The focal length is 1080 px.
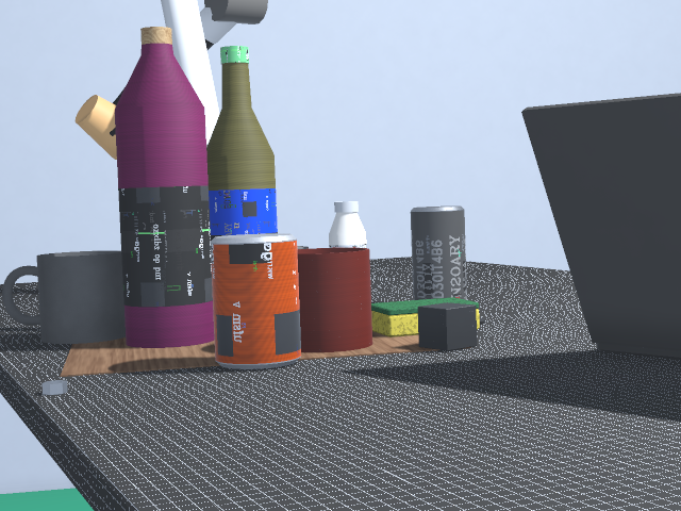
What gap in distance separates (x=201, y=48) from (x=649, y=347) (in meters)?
0.880

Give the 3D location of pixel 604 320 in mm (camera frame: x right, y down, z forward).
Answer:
(225, 56, 909)

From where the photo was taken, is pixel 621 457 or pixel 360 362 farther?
pixel 360 362

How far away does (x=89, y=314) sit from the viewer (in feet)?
3.613

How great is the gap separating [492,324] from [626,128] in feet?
1.250

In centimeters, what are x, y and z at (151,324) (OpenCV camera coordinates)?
(-18.2, 6.6, 104.6)

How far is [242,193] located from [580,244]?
389 millimetres

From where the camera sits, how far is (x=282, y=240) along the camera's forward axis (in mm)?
903

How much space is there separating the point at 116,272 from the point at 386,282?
623mm

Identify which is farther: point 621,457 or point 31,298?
point 31,298

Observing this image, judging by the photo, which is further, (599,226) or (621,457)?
(599,226)

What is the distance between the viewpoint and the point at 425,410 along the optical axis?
717 mm

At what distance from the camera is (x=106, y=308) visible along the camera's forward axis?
3.644ft

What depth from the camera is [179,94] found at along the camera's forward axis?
1045mm

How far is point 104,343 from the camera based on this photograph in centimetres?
109.5

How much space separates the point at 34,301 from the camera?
1.570m

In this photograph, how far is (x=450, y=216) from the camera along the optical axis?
128.4 cm
